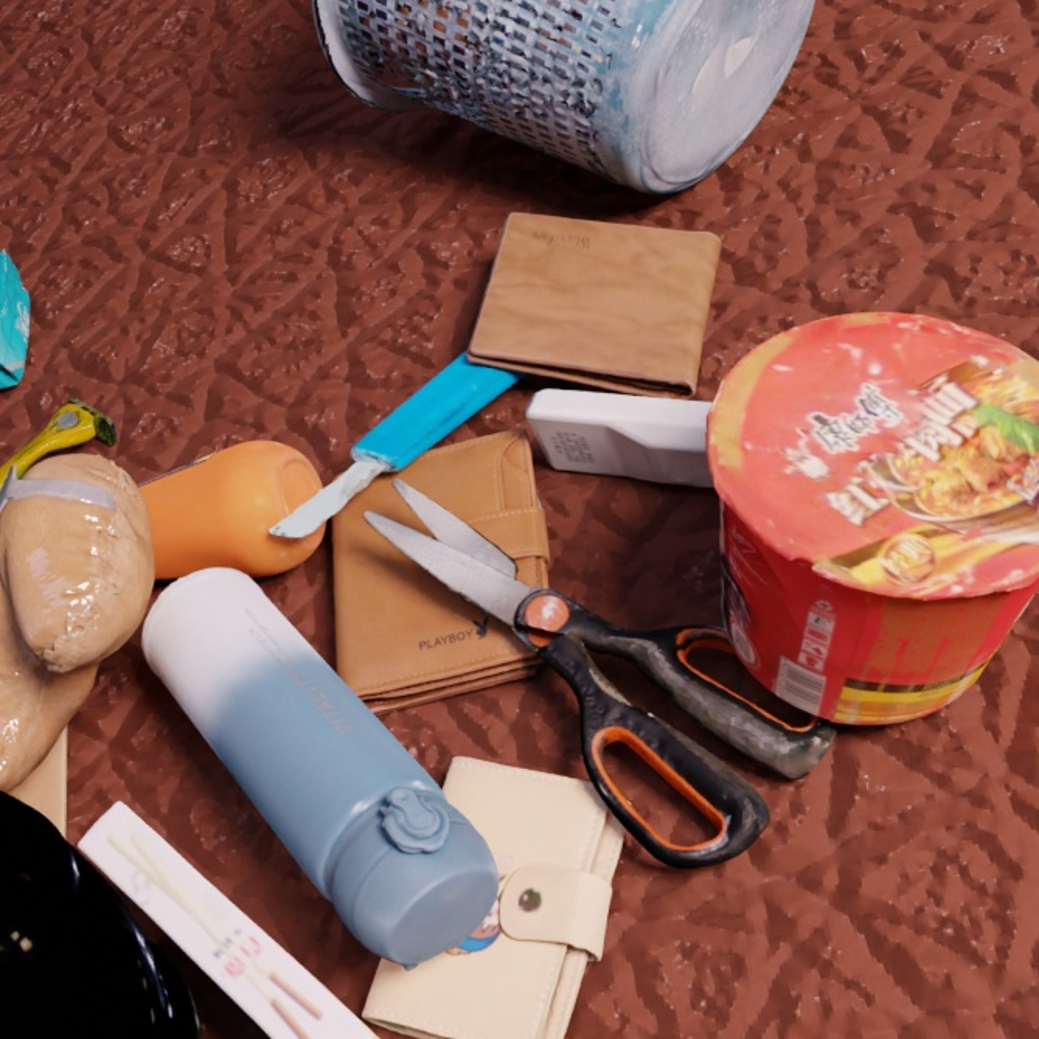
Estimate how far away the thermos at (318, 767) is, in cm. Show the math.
Edges: (174, 581), (460, 944)
Real span parallel to the image plane ≈ 19.4 cm
Apparent span = sqrt((460 - 174)^2 + (944 - 581)^2) = 462 px
Focal length ≈ 1430 px
Distance = focal length * real span / apparent span = 1430 * 19.4 / 462 = 60.0 cm
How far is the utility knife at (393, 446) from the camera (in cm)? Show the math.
Edges: (271, 535), (490, 367)
Real span parallel to the image plane ≈ 13.6 cm
Apparent span = sqrt((490 - 271)^2 + (535 - 367)^2) = 276 px
Distance = focal length * real span / apparent span = 1430 * 13.6 / 276 = 70.5 cm
